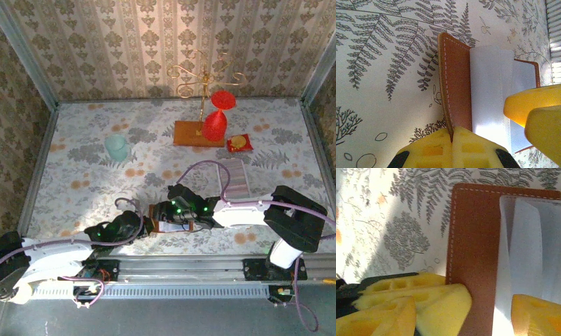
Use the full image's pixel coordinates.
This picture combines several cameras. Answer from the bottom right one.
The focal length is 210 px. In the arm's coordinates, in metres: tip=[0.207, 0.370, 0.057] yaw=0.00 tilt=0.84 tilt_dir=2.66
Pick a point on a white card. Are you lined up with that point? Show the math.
White card: at (519, 253)
Going straight down, the gripper lands at: (500, 287)
Error right in the image ≈ 0.012 m
Error up in the image ≈ 0.021 m
Image right, in the arm's axes = (cos(yaw), sin(yaw)) = (cos(0.00), sin(0.00)) = (1.000, 0.000)
Image up, in the arm's axes = (-sin(yaw), cos(yaw)) = (0.000, 1.000)
Move = error right × image right + error up × image up = 0.012 × (1.000, 0.000) + 0.021 × (0.000, 1.000) = (0.012, 0.021) m
Goal = tip + move = (0.207, 0.370) + (0.012, 0.021) = (0.219, 0.391) m
Distance to move = √(0.012² + 0.021²) = 0.024 m
Lined up (within 0.02 m)? 0.024 ≥ 0.02, so no
